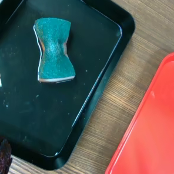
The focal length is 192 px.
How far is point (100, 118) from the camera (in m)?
0.323
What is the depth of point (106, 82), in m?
0.315
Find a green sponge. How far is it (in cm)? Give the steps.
Location: (55, 50)
Edge pixels: (51, 18), (57, 82)
Span in the image = sqrt((57 - 51)**2 + (82 - 18)**2) = 64 px
Physical span ~ 9.5 cm
Depth = focal length * physical span / span in the image = 192 * 9.5 / 64 = 28.5 cm
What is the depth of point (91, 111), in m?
0.308
